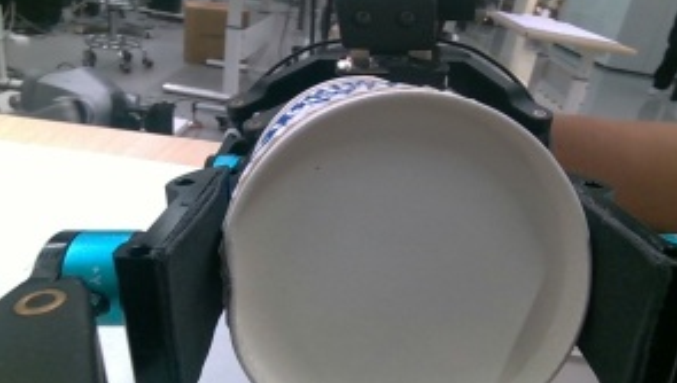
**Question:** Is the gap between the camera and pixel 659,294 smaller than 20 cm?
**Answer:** yes

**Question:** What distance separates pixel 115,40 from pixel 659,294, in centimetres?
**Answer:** 397.8 cm

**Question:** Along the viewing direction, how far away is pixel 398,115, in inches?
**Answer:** 3.3 in

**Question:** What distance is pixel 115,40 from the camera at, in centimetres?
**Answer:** 353.3 cm

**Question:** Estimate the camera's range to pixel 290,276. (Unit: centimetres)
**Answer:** 8.8 cm

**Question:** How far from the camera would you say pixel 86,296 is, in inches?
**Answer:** 2.7 in

